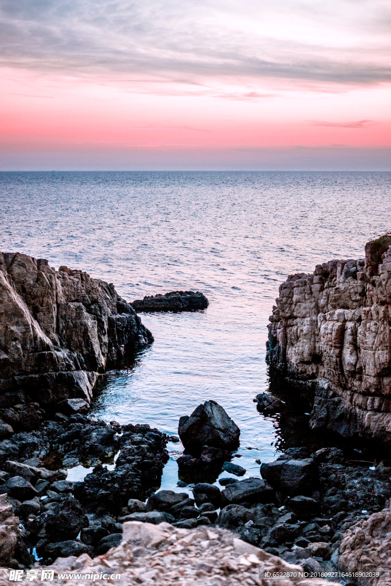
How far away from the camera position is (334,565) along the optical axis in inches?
779

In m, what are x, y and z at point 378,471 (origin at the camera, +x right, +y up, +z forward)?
(9.45, -9.19, 28.09)

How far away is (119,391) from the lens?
41938mm

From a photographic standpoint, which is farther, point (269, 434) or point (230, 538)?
point (269, 434)

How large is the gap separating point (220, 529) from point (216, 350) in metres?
28.1

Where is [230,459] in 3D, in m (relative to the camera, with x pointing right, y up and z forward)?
(2.07, -9.69, 31.75)

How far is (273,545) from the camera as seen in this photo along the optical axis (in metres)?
22.0

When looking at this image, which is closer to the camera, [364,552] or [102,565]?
[102,565]

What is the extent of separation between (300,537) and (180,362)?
26.6 meters

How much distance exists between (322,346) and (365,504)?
522 inches

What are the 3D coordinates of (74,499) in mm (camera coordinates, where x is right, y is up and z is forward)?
(-5534, -9436, 24844)

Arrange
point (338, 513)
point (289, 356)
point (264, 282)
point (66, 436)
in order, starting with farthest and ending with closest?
1. point (264, 282)
2. point (289, 356)
3. point (66, 436)
4. point (338, 513)

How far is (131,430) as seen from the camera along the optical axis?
34.2m

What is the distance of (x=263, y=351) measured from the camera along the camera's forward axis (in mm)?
50500

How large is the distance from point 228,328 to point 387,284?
88.9 ft

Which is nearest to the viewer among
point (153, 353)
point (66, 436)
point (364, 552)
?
point (364, 552)

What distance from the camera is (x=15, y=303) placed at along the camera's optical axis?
36469 mm

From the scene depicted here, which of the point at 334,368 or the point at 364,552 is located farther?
the point at 334,368

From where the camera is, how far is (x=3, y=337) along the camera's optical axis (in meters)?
35.5

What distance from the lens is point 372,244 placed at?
34594 mm

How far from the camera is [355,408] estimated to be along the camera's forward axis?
110 ft

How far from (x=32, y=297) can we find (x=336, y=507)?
25.3m

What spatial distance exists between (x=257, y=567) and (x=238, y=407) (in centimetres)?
2442
